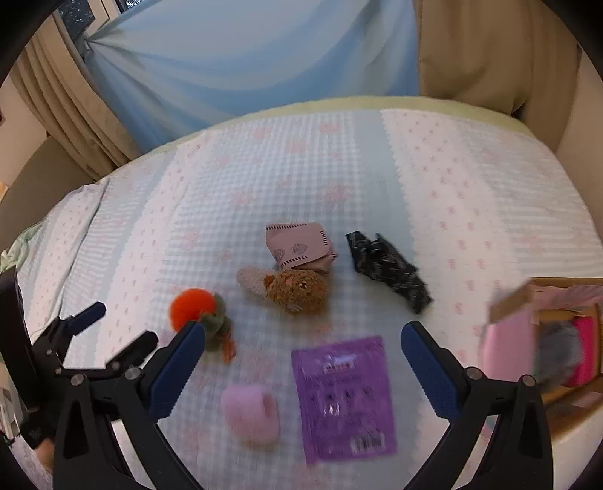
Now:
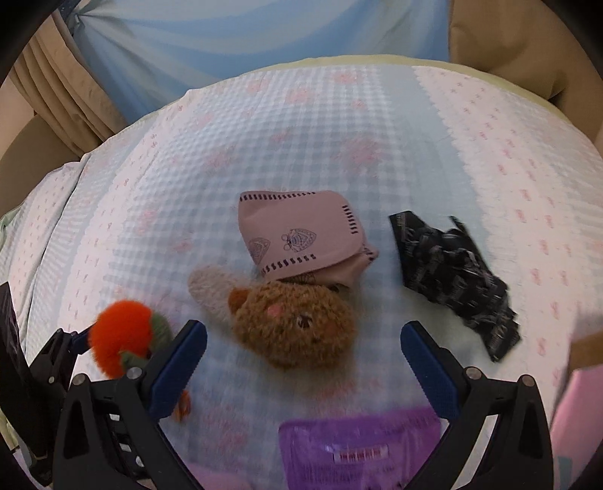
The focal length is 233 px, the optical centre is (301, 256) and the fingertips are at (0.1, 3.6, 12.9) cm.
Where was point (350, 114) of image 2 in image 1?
[329, 163]
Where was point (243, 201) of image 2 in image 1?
[268, 230]
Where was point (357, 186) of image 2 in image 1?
[331, 217]
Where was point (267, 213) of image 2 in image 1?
[282, 236]
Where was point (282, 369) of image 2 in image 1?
[293, 314]
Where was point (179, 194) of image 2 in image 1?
[215, 221]
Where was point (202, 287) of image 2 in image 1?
[246, 277]
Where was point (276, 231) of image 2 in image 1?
[287, 245]
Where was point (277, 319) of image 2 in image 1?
[290, 285]
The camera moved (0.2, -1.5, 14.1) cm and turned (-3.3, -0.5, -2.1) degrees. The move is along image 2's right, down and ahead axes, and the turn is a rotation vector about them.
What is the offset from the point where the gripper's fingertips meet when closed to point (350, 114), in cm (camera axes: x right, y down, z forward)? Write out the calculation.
In image 1: (329, 163)
Lens distortion: too large to triangulate
Estimated depth: about 23.9 cm
Right of the camera: about 5.9 cm
Down from the camera: about -17.1 cm
Offset = (right, down, depth) - fingertips = (5.9, -17.1, 23.9) - (0.1, 3.6, 12.9) = (5.8, -20.7, 11.0) cm
Between the fingers? no
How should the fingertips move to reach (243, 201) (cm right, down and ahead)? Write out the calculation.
In image 1: (268, 230)
Lens distortion: too large to triangulate
Estimated depth: about 15.5 cm
Right of the camera: about -4.0 cm
Down from the camera: about -3.8 cm
Offset = (right, down, depth) - fingertips = (-4.0, -3.8, 15.5) - (0.1, 3.6, 12.9) = (-4.1, -7.4, 2.6) cm
Between the fingers? no
